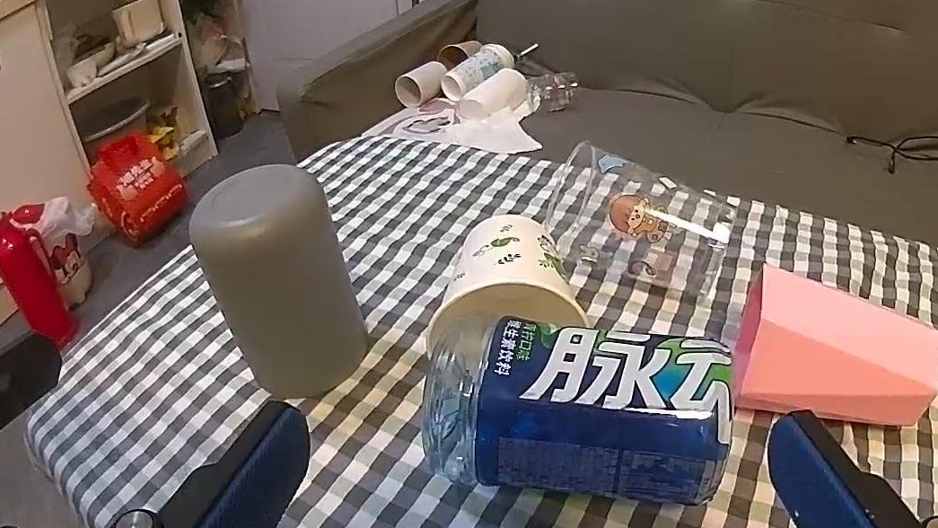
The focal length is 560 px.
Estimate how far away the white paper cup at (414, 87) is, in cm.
114.0
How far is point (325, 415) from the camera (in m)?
0.253
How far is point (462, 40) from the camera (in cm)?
122.0
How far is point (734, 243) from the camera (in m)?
0.352
